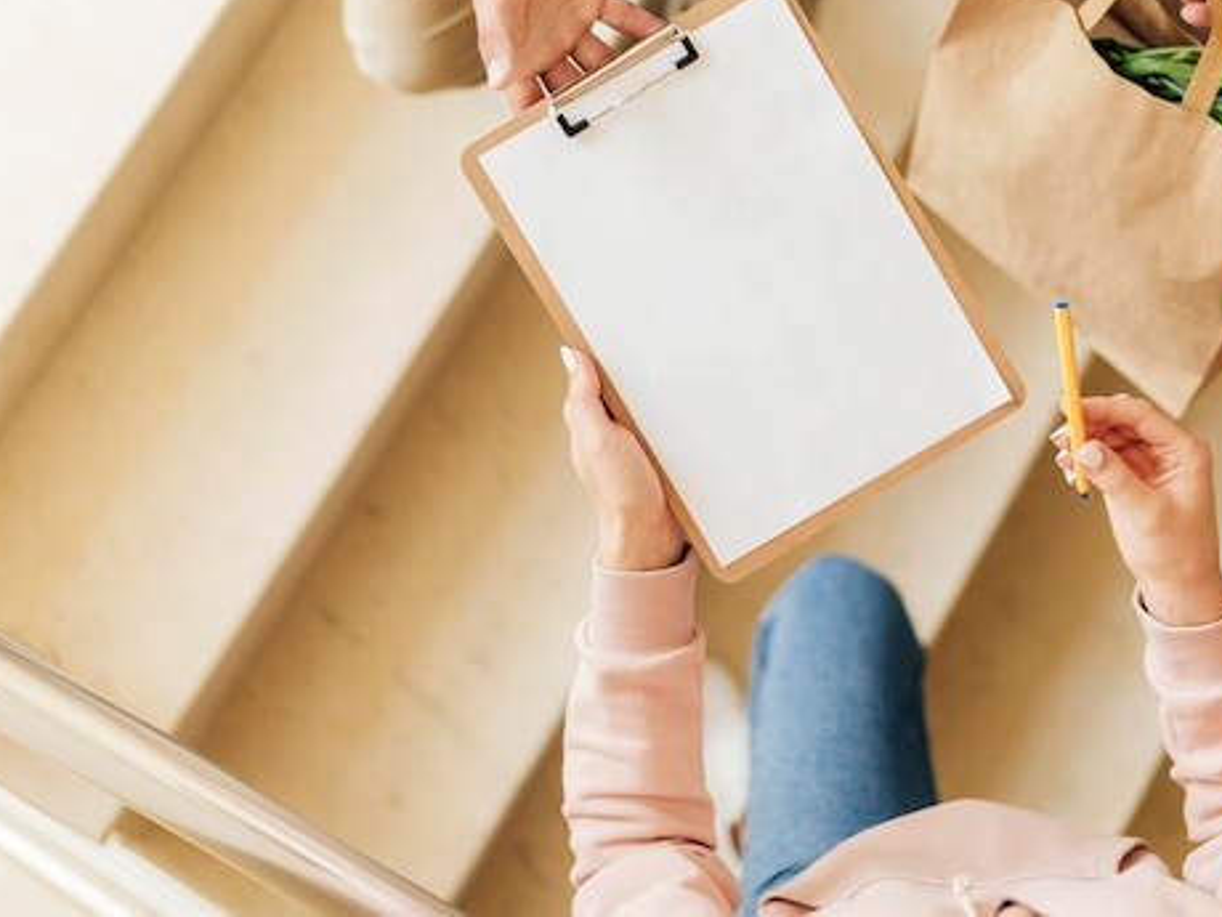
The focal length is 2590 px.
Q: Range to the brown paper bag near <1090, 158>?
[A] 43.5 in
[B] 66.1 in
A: [B]
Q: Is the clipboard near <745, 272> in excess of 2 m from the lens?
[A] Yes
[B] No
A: [B]
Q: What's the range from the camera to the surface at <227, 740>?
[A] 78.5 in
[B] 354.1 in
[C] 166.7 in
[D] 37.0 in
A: [A]
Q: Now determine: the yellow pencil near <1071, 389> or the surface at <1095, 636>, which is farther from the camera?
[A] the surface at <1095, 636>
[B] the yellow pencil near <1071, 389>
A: [A]
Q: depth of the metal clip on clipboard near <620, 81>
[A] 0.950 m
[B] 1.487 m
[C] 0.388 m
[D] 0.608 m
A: [B]
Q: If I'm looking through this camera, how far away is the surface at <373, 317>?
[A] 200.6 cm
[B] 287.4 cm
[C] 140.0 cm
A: [A]
